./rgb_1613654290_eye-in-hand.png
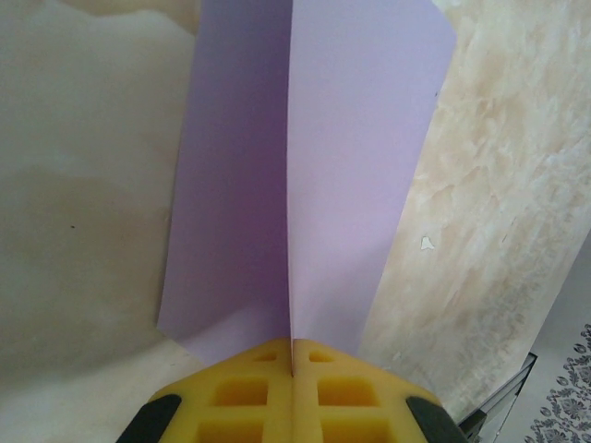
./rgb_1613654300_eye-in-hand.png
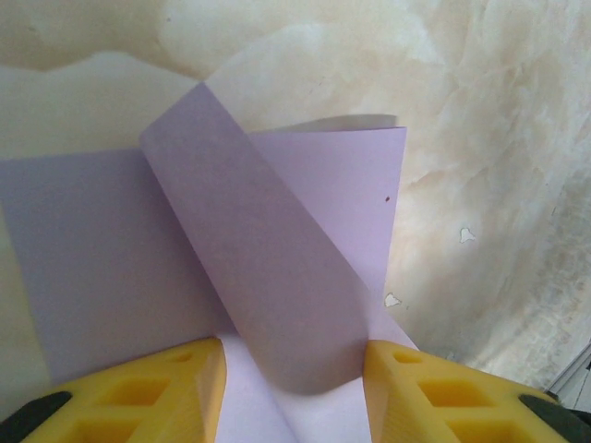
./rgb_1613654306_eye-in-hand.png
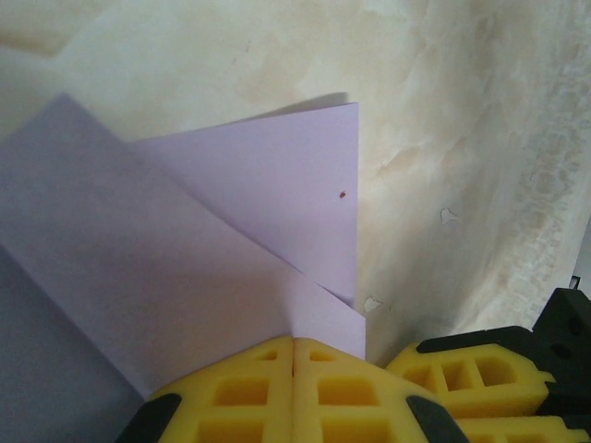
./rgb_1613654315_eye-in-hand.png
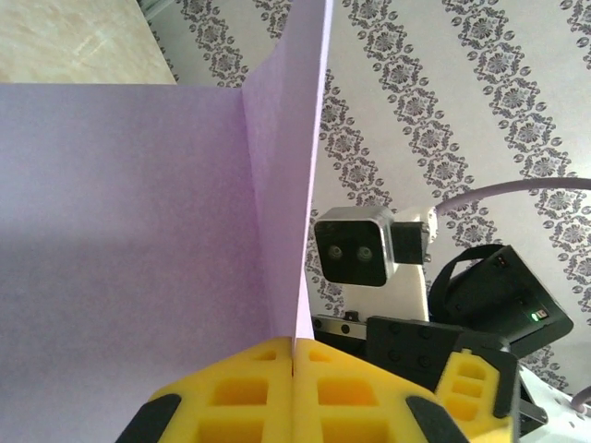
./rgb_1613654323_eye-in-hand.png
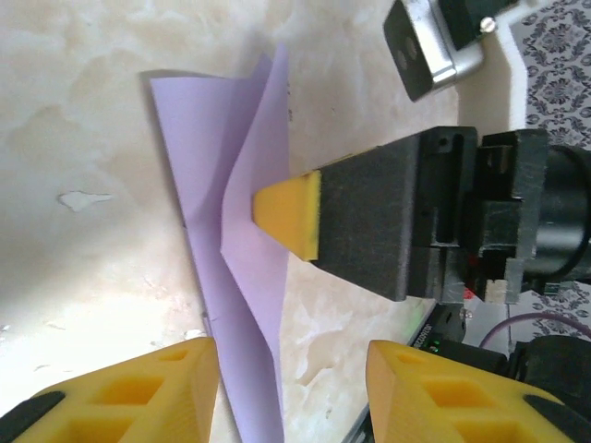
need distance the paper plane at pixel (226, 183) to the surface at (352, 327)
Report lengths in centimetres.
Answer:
14.5 centimeters
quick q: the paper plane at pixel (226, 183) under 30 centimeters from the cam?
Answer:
yes
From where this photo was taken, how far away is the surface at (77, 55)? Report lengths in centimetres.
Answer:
11.8 centimeters
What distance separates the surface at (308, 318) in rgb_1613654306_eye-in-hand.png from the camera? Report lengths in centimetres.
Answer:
9.5 centimeters
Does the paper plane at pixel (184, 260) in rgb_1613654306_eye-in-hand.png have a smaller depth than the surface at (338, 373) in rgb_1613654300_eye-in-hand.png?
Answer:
yes
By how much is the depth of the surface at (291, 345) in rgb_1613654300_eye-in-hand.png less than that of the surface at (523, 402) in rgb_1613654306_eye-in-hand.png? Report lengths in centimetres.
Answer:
2.3 centimeters
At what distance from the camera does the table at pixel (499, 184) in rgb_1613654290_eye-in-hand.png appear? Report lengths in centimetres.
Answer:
21.3 centimeters
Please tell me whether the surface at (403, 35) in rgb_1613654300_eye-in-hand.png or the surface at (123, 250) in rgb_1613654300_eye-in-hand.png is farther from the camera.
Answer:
the surface at (403, 35) in rgb_1613654300_eye-in-hand.png
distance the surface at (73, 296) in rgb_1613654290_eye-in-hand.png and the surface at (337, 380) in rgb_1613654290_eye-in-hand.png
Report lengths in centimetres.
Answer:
5.9 centimeters
